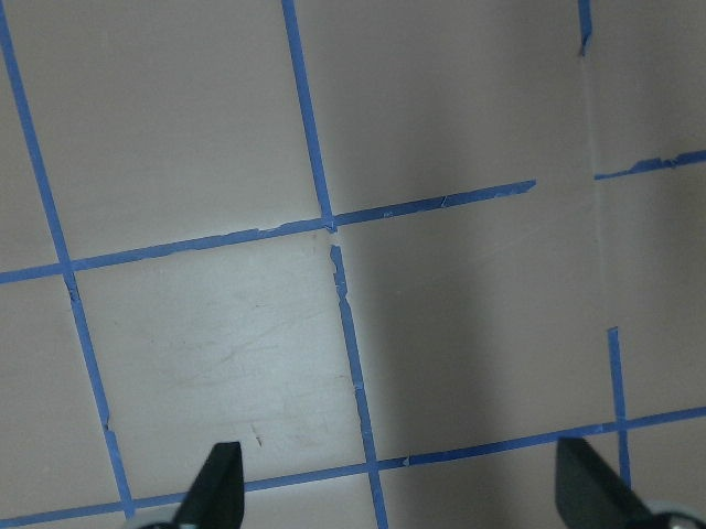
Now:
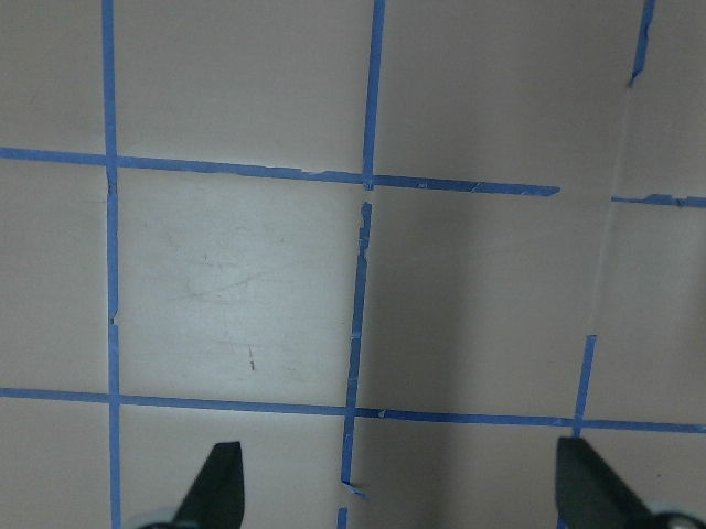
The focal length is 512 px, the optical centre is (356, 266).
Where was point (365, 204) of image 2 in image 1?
[333, 248]
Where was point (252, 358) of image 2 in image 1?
[256, 434]
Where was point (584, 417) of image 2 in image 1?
[626, 417]
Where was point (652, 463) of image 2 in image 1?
out of view
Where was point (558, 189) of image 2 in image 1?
[534, 181]
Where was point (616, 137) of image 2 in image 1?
[581, 112]
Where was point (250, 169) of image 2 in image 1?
[206, 241]
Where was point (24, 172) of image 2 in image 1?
out of view
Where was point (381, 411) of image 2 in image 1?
[405, 459]
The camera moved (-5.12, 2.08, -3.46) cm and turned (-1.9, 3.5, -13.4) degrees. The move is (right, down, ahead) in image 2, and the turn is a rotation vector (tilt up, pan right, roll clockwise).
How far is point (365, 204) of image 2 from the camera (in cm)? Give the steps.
Same point in image 1: (333, 248)
Lens distortion: small
Without the rotation = (333, 248) rotated by (1.9, -3.5, 13.4) degrees = (309, 222)
Shift in x = 309 - 365 = -56 px
Pixels from centre = 309 - 356 = -47 px
Depth = (focal length × move right - pixels from centre × move ahead) / shift = (512 × (-5.12) - (-47) × (-3.46)) / (-56) = (-2621.44 - 162.62) / (-56) = -2784.06 / (-56) = 49.7 cm
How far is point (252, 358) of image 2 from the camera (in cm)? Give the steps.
Same point in image 1: (256, 434)
Lens distortion: small
Without the rotation = (256, 434) rotated by (1.9, -3.5, 13.4) degrees = (190, 387)
Shift in x = 190 - 252 = -62 px
Pixels from centre = 190 - 356 = -166 px
Depth = (focal length × move right - pixels from centre × move ahead) / shift = (512 × (-5.12) - (-166) × (-3.46)) / (-62) = (-2621.44 - 574.36) / (-62) = -3195.8 / (-62) = 51.5 cm
